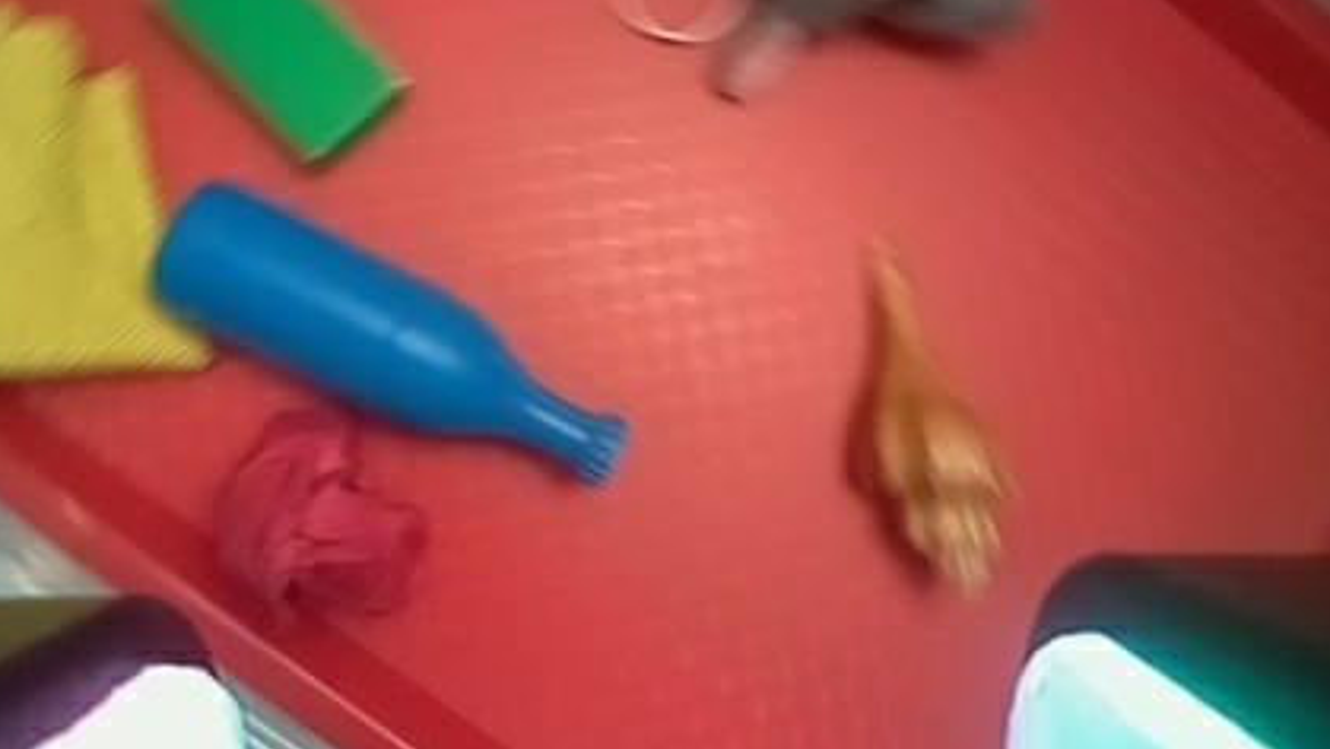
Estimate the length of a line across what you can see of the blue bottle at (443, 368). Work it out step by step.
Real span: about 12.7 cm
Opposite edges: (166, 230), (620, 457)
Span in pixels = sqrt((620 - 166)^2 + (457 - 230)^2) = 508 px
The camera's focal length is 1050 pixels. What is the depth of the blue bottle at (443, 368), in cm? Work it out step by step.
Distance = focal length * real span / span in pixels = 1050 * 12.7 / 508 = 26.2 cm
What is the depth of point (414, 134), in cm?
28.7
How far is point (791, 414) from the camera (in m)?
0.293
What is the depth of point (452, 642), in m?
0.273
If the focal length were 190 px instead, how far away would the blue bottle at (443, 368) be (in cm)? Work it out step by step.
Distance = focal length * real span / span in pixels = 190 * 12.7 / 508 = 4.8 cm
